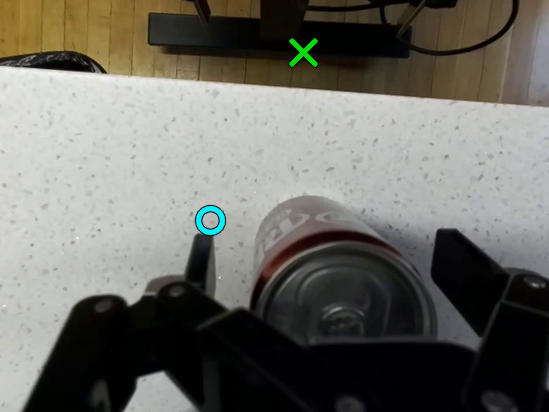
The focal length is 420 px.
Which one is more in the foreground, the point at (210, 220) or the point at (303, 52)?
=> The point at (210, 220)
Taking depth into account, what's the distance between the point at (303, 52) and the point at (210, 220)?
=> About 84.8 cm
